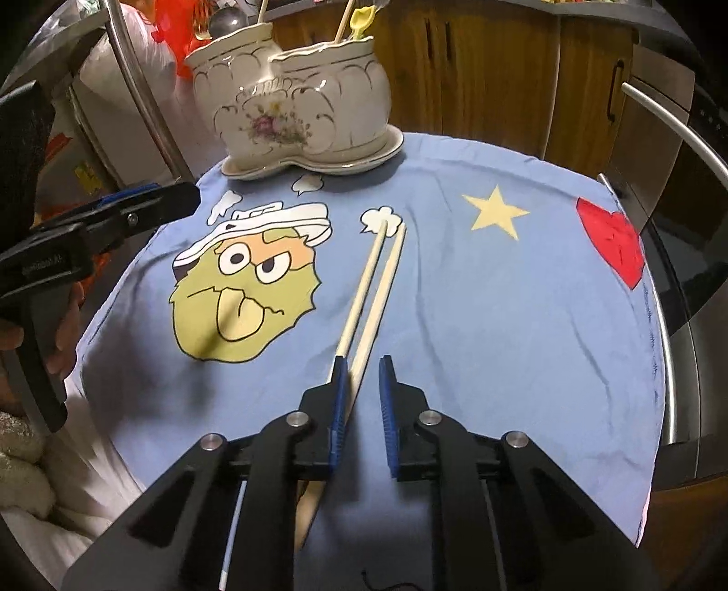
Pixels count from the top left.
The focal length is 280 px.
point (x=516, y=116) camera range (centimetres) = 72.4
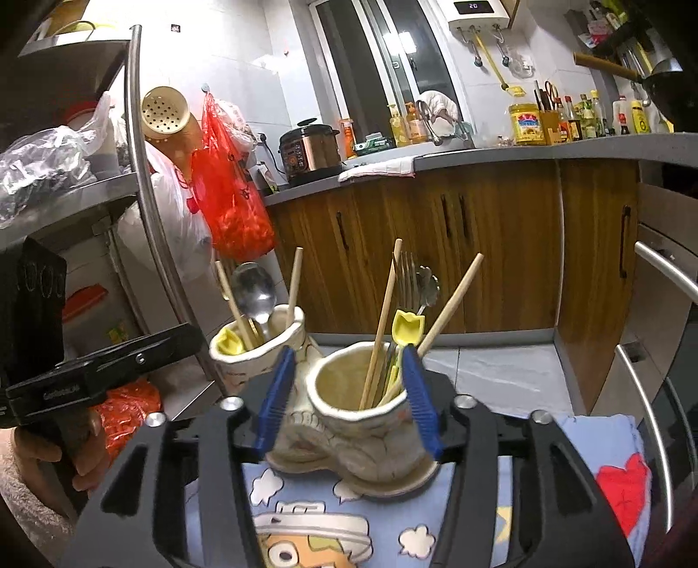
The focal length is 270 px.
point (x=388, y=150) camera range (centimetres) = 134.6
